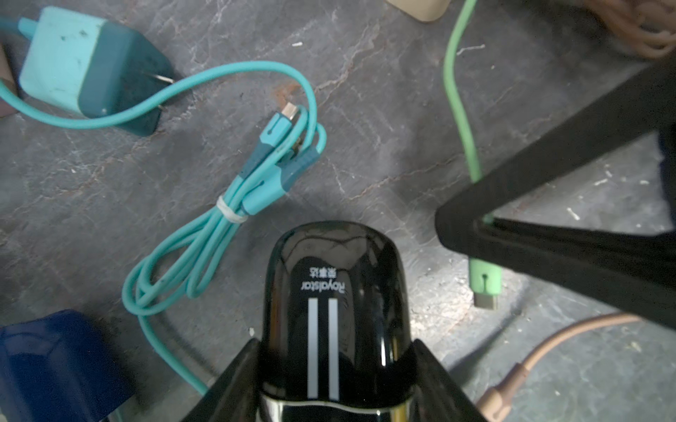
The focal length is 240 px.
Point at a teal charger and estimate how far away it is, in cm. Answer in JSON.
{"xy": [92, 69], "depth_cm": 10.1}
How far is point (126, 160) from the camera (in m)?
0.127
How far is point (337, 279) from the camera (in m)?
0.080
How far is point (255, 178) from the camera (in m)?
0.102
